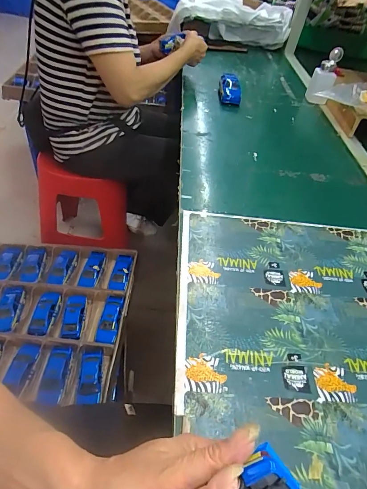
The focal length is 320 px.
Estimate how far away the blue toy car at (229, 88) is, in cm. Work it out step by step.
Edges: (229, 73), (229, 106)
True span ≈ 8.7 cm
Span in pixels = 106 - 73 = 33 px
Distance = focal length × true span / span in pixels = 320 × 8.7 / 33 = 84.4 cm
